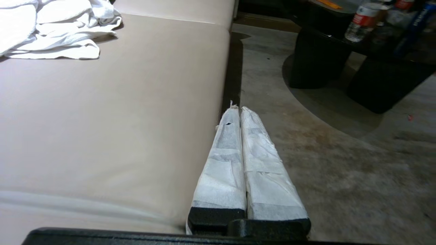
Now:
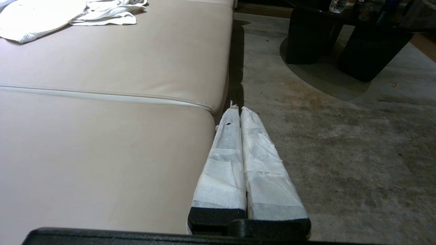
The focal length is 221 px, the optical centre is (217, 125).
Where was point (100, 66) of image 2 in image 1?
[25, 135]
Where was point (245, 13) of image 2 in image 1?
[245, 24]
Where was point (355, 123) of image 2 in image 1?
[370, 169]
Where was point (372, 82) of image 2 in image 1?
[385, 114]
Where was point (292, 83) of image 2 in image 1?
[295, 114]
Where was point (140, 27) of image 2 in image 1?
[103, 63]
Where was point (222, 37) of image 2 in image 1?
[214, 79]
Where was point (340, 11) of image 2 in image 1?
[358, 40]
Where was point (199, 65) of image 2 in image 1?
[175, 133]
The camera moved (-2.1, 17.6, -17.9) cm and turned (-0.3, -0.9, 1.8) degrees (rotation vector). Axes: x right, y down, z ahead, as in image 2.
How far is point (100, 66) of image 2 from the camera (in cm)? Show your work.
Match in image 1: (25, 135)
Lens distortion: small
With the camera's turn undone = (25, 135) rotated by (0.3, 0.9, -1.8) degrees = (31, 140)
Parallax in y = 140 - 66 = 74 px
Pixels from centre = 140 - 125 = 15 px
Depth = (focal length * move down - pixels from centre * move ahead) / parallax = (221 * 17.6 - 15 * (-17.9)) / 74 = (3889.6 - (-268.5)) / 74 = 4158.1 / 74 = 56.2 cm
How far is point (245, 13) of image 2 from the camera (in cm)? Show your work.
Match in image 1: (245, 24)
Lens distortion: small
With the camera's turn undone = (245, 24) rotated by (0.3, 0.9, -1.8) degrees = (245, 22)
Parallax in y = 22 - 13 = 9 px, too small to triangulate
Depth by eye: about 218.6 cm
